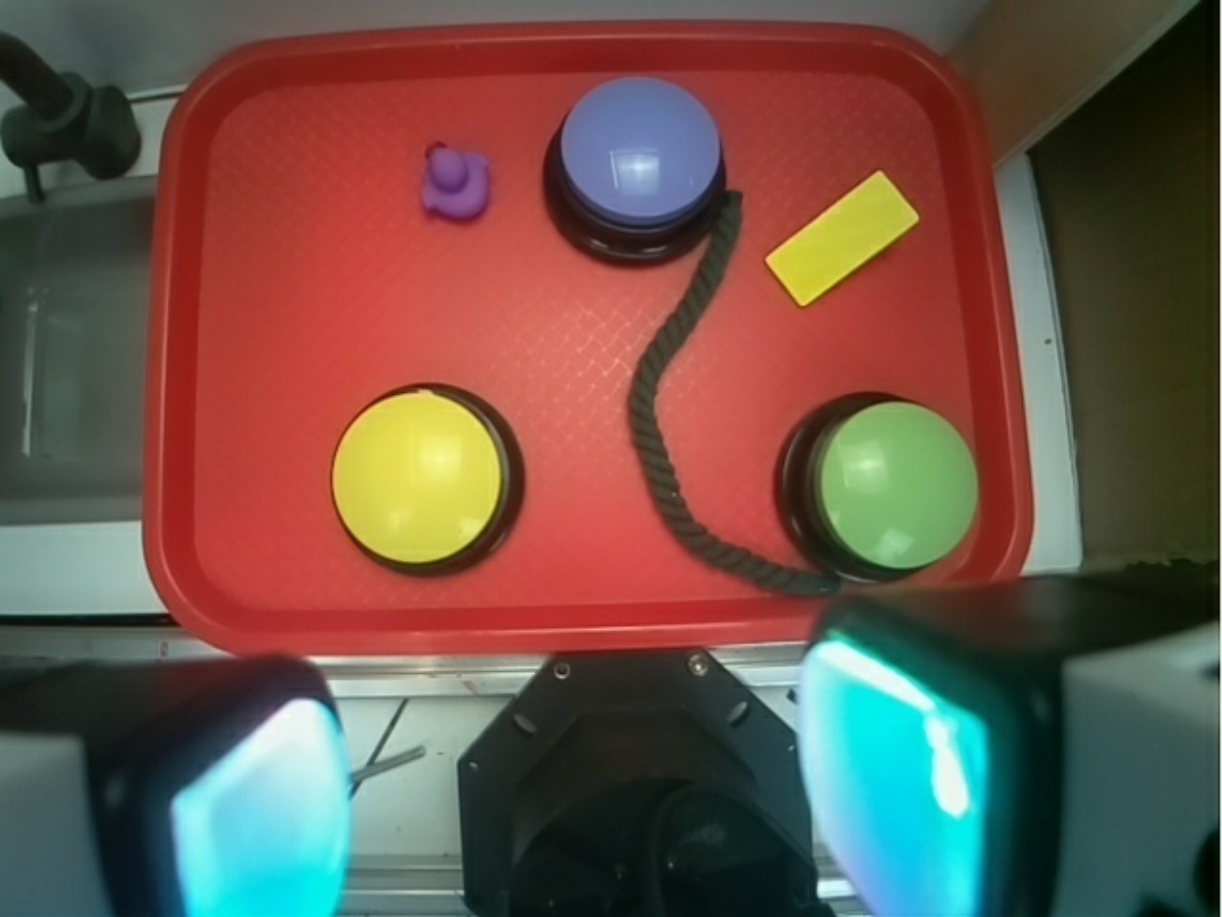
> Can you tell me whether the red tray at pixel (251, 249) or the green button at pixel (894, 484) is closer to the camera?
green button
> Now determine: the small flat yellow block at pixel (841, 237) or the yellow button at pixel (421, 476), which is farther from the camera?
small flat yellow block
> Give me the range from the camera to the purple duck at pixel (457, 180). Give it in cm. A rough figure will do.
29
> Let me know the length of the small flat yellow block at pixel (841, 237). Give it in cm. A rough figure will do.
7
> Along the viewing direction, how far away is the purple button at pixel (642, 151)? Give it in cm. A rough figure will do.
28
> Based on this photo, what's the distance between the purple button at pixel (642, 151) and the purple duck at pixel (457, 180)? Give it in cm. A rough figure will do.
9
